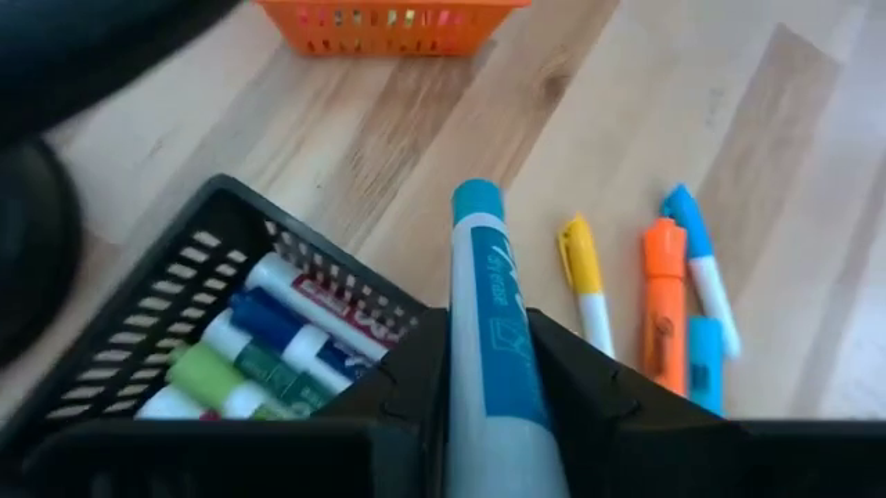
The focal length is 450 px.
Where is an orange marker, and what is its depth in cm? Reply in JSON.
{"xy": [666, 367], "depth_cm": 20.3}
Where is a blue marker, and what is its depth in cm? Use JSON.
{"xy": [679, 206], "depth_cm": 22.3}
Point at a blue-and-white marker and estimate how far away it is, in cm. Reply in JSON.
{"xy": [505, 464], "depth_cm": 6.3}
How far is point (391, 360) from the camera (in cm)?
7.7
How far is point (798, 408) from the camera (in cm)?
22.8
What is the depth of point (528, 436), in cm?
6.7
